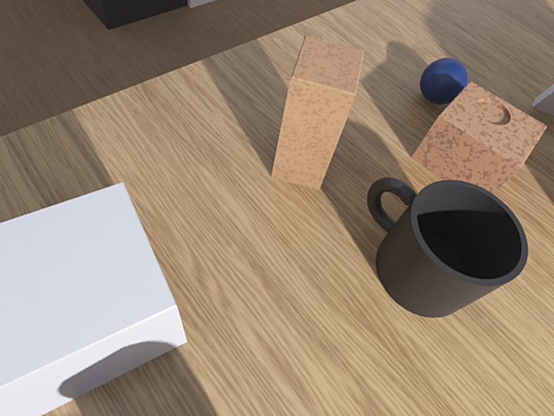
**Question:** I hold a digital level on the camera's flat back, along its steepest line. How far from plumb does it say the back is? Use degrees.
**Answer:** 57°.

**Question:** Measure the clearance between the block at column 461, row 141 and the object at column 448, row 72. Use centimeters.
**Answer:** 1.4 centimeters.

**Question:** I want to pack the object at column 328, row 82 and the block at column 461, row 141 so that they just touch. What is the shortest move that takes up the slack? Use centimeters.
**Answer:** 7.6 centimeters.

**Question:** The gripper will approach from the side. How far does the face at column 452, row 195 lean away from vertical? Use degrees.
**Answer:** 0°.

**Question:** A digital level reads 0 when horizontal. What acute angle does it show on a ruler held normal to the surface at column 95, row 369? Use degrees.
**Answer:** 0°.

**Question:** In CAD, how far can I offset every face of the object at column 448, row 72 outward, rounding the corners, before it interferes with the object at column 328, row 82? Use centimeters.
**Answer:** 11.9 centimeters.

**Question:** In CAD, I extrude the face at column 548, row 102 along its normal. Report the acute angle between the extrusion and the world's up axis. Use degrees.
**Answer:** 67°.

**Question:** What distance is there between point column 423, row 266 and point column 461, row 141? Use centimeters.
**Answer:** 12.8 centimeters.

